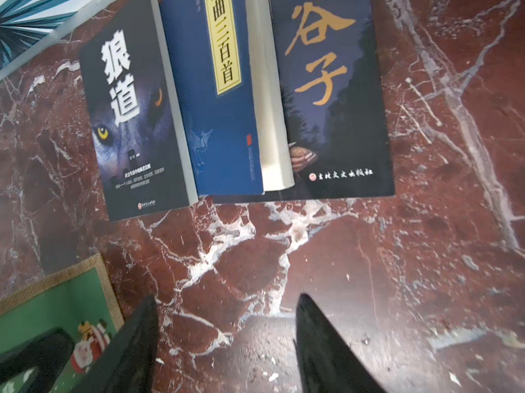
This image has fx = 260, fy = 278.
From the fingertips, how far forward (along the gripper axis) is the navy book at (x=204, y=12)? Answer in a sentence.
In the pointing direction, the distance still to close between the jaws and the navy book at (x=204, y=12) is 18.5 centimetres.
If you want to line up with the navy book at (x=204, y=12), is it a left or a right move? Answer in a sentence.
With the gripper as reference, the navy book at (x=204, y=12) sits to the left.
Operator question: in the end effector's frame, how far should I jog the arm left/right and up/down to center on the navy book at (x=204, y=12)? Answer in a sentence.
To center the navy book at (x=204, y=12) on the tool axis, the gripper moves 1.9 centimetres to the left and 9.3 centimetres up.
